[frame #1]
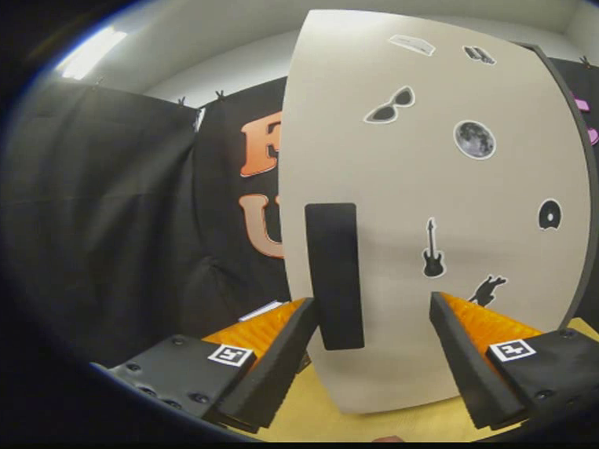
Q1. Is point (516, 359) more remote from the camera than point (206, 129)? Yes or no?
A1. no

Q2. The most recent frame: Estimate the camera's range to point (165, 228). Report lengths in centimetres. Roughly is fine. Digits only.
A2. 101

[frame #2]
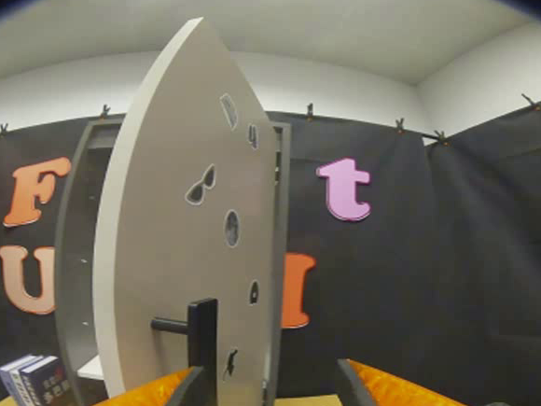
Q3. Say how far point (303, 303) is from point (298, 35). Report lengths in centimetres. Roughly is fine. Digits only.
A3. 174

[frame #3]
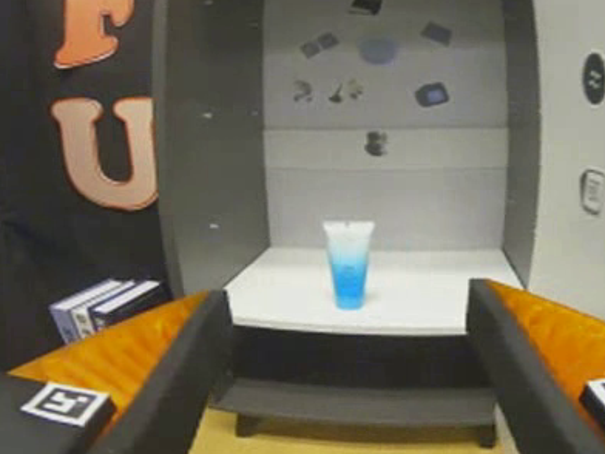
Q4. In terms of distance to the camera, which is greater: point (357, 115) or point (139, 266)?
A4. point (139, 266)

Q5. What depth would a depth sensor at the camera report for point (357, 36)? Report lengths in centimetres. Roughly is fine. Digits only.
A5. 73

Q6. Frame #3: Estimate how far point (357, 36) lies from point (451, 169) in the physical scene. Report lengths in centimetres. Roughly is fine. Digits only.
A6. 28

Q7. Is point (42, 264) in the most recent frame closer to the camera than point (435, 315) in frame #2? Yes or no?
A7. no

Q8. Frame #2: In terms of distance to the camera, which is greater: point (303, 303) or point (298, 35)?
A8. point (298, 35)

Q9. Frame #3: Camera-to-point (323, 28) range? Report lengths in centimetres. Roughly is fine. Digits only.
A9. 74

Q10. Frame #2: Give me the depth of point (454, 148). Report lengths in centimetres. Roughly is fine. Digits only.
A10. 101

